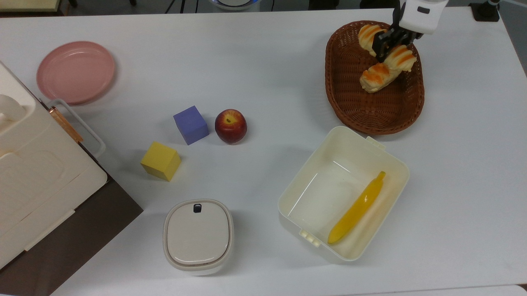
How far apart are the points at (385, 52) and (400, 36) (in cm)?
4.9
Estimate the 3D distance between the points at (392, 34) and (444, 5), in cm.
12.4
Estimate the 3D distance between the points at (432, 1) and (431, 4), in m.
0.006
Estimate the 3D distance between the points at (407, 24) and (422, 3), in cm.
4.1
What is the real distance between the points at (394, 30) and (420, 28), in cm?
10.3
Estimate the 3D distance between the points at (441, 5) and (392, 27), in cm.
11.7
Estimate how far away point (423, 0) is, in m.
0.650
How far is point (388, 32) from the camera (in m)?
0.761
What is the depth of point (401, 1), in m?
0.710
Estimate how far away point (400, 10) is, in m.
0.717
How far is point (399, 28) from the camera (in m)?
0.747
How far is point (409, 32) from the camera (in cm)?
78.4
